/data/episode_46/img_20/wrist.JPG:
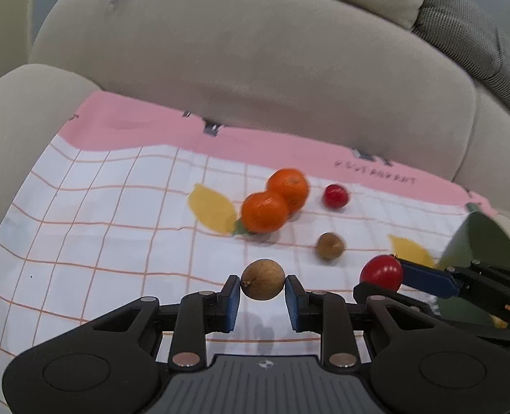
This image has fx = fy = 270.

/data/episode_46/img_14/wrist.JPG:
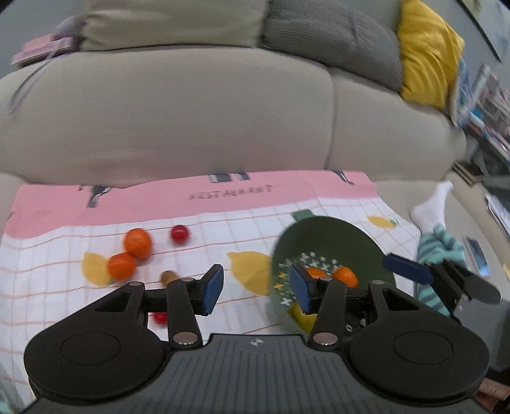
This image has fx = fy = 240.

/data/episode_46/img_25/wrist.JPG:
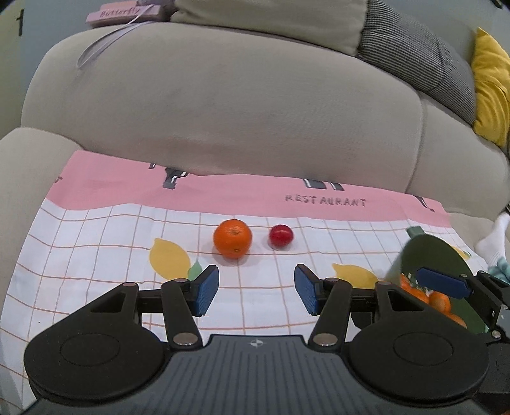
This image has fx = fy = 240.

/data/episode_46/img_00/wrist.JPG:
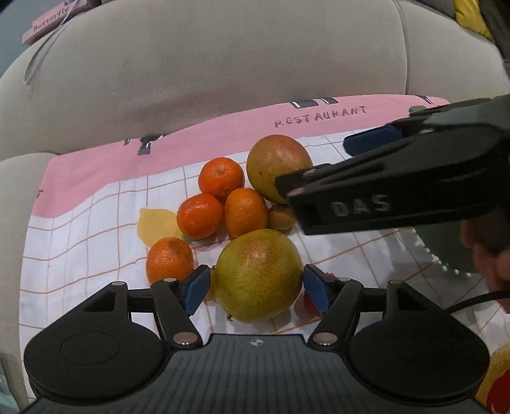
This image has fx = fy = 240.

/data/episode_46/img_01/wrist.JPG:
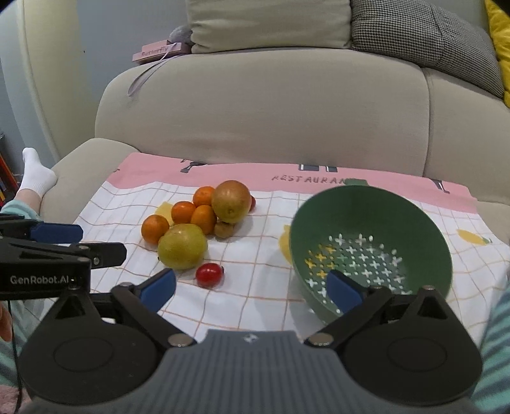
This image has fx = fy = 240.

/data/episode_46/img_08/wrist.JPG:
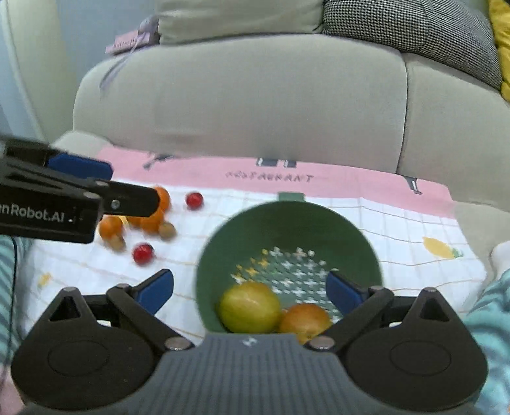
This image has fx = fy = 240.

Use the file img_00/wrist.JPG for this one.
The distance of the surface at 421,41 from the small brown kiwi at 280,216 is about 57 centimetres.
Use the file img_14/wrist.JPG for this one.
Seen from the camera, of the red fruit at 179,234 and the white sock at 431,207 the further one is the white sock.
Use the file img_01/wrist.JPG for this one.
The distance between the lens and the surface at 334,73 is 43 centimetres.
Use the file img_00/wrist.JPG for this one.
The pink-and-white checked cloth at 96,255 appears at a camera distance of 22 centimetres.
